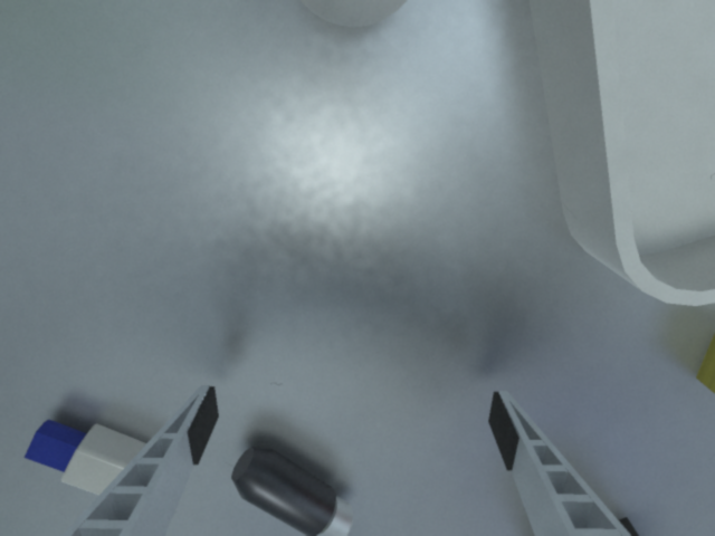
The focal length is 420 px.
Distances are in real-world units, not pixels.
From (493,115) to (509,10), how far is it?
0.03m

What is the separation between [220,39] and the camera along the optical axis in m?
0.12

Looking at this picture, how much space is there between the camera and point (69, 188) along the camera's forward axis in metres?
0.13

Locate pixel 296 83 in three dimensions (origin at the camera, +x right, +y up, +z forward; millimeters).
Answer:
(-17, 53, 120)

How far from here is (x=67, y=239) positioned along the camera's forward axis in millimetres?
137

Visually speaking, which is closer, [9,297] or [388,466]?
[9,297]

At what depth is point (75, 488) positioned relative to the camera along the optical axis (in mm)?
183

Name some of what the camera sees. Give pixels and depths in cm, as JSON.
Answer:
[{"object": "plug", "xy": [291, 494], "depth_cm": 16.4}]

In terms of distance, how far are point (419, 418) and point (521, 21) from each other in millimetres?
143

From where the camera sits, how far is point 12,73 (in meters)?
0.12

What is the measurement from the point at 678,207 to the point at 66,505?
269 mm

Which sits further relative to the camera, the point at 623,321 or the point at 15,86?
the point at 623,321

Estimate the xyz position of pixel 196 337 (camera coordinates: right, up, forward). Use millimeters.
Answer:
(-59, -25, 154)

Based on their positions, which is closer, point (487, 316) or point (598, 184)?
point (598, 184)

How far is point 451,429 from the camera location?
17.6cm

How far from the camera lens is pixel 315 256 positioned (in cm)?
14.2

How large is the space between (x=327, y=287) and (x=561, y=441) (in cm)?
12.4

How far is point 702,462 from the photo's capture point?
19.0 centimetres
